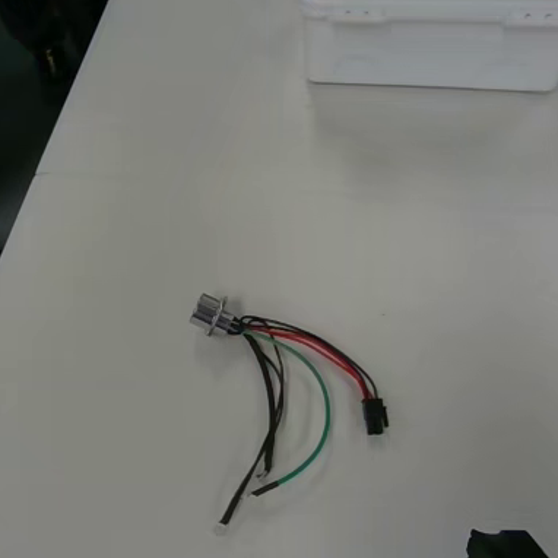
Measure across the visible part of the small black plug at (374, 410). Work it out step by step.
Real size ~ 2.7 cm
Endpoints: (373, 397), (378, 435)
Size in the image = sqrt((378 - 373)**2 + (435 - 397)**2) = 38 px
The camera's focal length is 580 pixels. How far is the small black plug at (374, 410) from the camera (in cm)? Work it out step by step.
Distance from the camera = focal length * real size / size in the image = 580 * 2.7 / 38 = 41.2 cm
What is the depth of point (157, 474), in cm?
42.7
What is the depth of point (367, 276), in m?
0.48
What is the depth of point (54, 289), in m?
0.52
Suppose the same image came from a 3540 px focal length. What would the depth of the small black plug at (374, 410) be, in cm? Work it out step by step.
Distance from the camera = focal length * real size / size in the image = 3540 * 2.7 / 38 = 251.5 cm
